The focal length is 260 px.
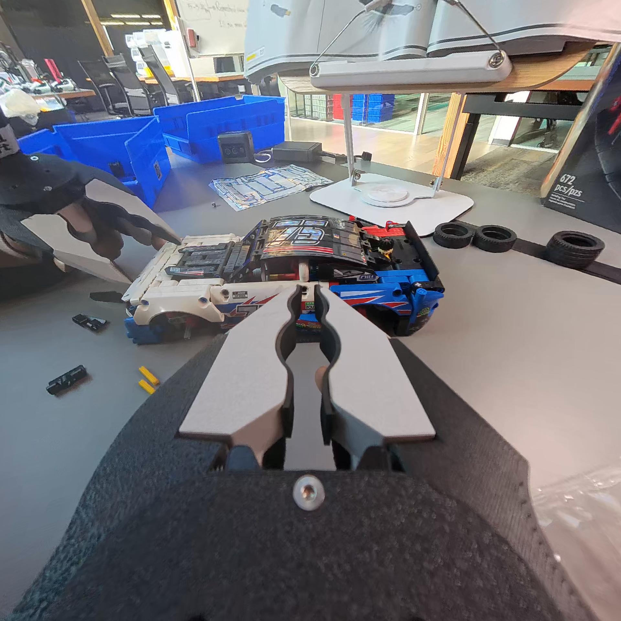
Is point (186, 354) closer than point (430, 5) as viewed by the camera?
Yes

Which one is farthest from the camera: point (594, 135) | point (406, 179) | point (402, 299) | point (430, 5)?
point (406, 179)

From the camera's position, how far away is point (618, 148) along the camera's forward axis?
0.29 metres

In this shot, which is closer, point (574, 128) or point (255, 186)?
point (574, 128)

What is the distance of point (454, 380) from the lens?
0.628 ft

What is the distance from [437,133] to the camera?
11.481 ft

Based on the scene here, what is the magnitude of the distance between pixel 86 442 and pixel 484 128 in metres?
4.55

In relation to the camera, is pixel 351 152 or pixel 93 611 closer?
pixel 93 611

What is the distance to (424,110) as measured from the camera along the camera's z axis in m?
3.33

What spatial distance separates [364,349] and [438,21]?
351mm

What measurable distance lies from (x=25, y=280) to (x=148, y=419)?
0.40 meters

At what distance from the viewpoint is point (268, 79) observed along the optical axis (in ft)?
9.86

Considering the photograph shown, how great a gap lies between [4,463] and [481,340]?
1.153 ft

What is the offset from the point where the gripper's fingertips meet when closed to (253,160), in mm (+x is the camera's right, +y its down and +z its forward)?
(-139, -350, 480)

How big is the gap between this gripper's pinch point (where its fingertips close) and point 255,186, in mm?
443

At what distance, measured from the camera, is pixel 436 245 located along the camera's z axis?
0.32m

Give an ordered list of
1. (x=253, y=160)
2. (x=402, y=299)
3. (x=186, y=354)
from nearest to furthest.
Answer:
1. (x=402, y=299)
2. (x=186, y=354)
3. (x=253, y=160)

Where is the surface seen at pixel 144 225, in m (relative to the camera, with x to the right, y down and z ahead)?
(-0.166, -0.085, 0.261)

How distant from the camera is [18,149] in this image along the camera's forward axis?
9.54 inches

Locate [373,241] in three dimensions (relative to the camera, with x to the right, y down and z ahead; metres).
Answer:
(0.058, -0.064, 0.241)

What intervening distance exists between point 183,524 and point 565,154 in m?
0.54

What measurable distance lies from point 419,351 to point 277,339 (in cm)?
15.7

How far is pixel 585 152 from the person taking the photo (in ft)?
1.05

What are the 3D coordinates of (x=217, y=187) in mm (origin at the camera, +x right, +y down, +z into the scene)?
(-181, -240, 508)

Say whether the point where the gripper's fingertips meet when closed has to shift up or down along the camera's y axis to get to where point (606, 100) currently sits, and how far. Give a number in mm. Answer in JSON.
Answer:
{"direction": "up", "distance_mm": 220}

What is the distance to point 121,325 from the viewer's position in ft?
0.84

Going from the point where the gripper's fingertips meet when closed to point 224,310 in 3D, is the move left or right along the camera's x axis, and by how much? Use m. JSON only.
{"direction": "left", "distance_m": 0.071}
